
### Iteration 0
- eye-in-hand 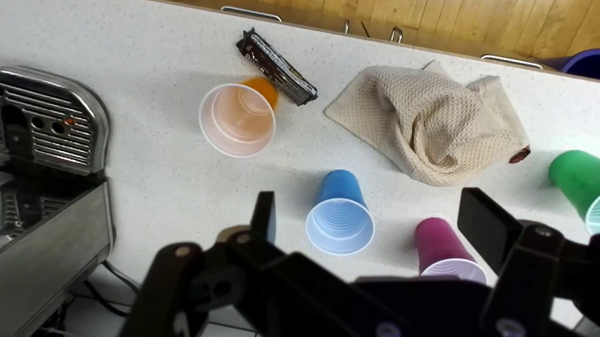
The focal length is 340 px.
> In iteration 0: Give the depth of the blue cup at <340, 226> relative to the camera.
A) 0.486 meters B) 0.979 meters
A) 0.486 meters
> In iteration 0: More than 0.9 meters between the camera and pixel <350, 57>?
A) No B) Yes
A) No

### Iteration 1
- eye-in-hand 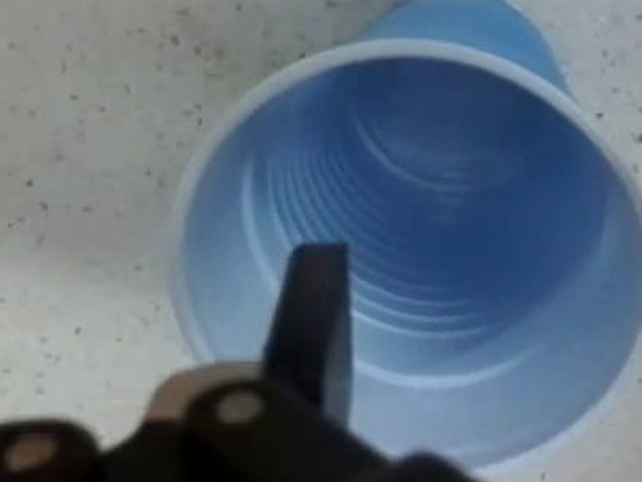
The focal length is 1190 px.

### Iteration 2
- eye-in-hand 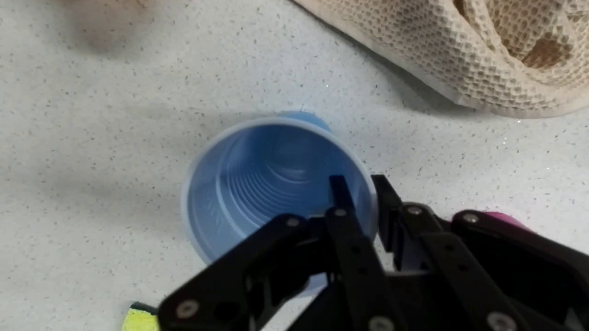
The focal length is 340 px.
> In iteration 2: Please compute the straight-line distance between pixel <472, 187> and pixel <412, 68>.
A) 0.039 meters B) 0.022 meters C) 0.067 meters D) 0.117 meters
D) 0.117 meters
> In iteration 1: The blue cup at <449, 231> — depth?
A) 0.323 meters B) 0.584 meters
A) 0.323 meters
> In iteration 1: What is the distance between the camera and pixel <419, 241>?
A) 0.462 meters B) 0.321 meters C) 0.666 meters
B) 0.321 meters
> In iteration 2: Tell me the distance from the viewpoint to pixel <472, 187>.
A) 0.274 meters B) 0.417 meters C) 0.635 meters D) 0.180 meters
A) 0.274 meters
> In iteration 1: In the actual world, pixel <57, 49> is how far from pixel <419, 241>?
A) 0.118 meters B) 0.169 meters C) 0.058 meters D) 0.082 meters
A) 0.118 meters
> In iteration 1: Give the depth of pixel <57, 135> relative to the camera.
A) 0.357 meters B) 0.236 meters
A) 0.357 meters
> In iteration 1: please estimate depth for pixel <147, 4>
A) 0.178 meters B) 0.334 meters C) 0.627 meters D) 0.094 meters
B) 0.334 meters
